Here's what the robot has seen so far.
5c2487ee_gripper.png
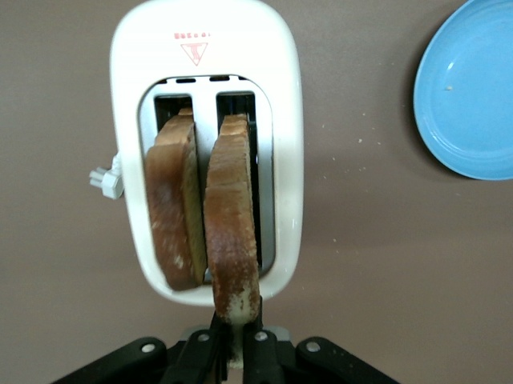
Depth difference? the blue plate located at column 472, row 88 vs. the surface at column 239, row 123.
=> 136 millimeters.
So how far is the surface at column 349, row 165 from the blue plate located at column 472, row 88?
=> 153 millimeters.
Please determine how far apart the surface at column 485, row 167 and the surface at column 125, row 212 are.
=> 436 millimeters.
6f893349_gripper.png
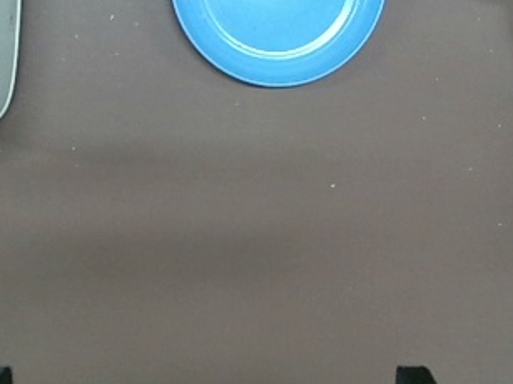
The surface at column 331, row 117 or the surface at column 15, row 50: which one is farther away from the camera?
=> The surface at column 331, row 117.
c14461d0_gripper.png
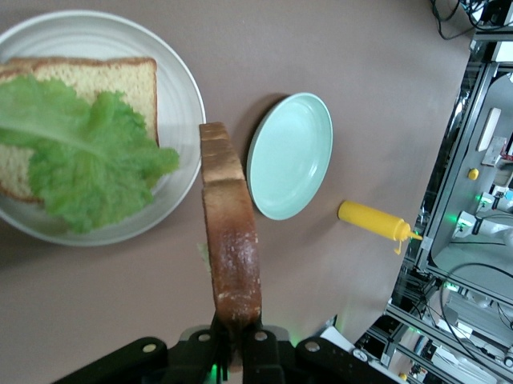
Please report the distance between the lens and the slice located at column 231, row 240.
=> 123 millimeters.
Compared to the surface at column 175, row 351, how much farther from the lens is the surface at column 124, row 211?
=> 183 millimeters.
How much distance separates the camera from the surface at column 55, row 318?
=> 312 millimeters.
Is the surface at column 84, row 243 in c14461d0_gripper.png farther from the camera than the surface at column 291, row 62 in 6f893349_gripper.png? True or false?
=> False.
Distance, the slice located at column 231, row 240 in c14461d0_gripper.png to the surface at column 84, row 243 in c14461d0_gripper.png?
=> 225 millimeters.
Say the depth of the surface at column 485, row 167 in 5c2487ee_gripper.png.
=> 354 millimeters.
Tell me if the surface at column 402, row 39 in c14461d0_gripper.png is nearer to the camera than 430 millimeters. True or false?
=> False.
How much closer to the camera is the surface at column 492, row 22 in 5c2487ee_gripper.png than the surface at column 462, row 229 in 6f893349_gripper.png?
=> 380 millimeters.
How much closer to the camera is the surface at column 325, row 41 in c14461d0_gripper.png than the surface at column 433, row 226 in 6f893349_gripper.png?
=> 202 millimeters.
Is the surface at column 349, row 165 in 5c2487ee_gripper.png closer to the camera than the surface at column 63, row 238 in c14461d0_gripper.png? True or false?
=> False.
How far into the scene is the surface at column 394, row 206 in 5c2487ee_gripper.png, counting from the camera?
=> 384 millimeters.
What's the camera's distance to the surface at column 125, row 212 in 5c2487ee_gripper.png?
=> 394 millimeters.
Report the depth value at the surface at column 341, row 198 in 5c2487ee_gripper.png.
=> 383 millimeters.
